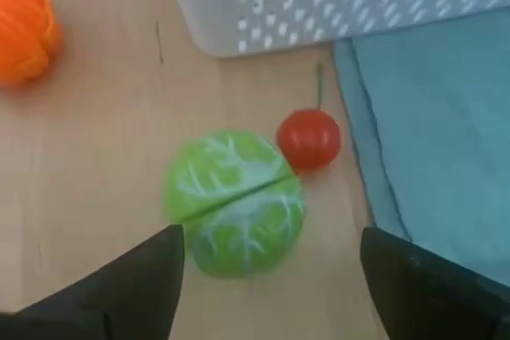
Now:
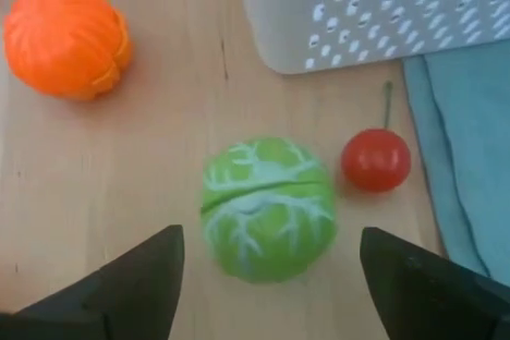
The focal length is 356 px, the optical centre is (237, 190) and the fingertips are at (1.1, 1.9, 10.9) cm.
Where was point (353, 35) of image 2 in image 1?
[280, 18]
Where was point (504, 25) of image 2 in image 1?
[419, 9]
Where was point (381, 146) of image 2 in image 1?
[313, 125]
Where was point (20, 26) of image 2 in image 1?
out of view
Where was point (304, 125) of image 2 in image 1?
[240, 108]
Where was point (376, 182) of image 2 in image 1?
[310, 160]
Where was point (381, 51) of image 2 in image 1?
[310, 34]
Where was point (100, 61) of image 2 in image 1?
[25, 44]
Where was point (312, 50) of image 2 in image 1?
[243, 33]
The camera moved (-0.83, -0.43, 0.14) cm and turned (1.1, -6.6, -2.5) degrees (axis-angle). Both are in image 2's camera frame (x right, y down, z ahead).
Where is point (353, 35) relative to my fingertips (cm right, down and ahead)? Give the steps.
Same point in image 1: (280, 18)
Lens distortion: small
Corrected for the turn = (280, 18) rotated by (-1.1, 6.6, 2.5) degrees = (329, 26)
Shift in x = 329 − 353 = -24 px
Pixels from centre = 329 − 237 = 92 px
Depth = (focal length × move right − pixels from centre × move ahead) / shift = (356 × (-0.83) − 92 × 0.14) / (-24) = (-295.48 − 12.88) / (-24) = -308.36 / (-24) = 12.8 cm
Right of the camera = (x − centre x) × depth / focal length = (353 − 237) × 12.8 / 356 = 4.2 cm
Down from the camera = (y − centre y) × depth / focal length = (35 − 190) × 12.8 / 356 = -5.6 cm
From the fingertips = (right, down, depth) − fingertips = (4.2, -5.6, 12.8) − (1.1, 1.9, 10.9) = (3.1, -7.5, 1.9) cm
Would closing now pinch that exact spot? no
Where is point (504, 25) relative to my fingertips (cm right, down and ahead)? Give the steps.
Same point in image 1: (419, 9)
Lens distortion: small
Corrected for the turn = (419, 9) rotated by (-1.1, 6.6, 2.5) degrees = (480, 15)
Shift in x = 480 − 504 = -24 px
Pixels from centre = 480 − 237 = 243 px
Depth = (focal length × move right − pixels from centre × move ahead) / shift = (356 × (-0.83) − 243 × 0.14) / (-24) = (-295.48 − 34.02) / (-24) = -329.5 / (-24) = 13.7 cm
Right of the camera = (x − centre x) × depth / focal length = (504 − 237) × 13.7 / 356 = 10.3 cm
Down from the camera = (y − centre y) × depth / focal length = (25 − 190) × 13.7 / 356 = -6.3 cm
From the fingertips = (right, down, depth) − fingertips = (10.3, -6.3, 13.7) − (1.1, 1.9, 10.9) = (9.2, -8.2, 2.8) cm
Would closing now pinch that exact spot? no
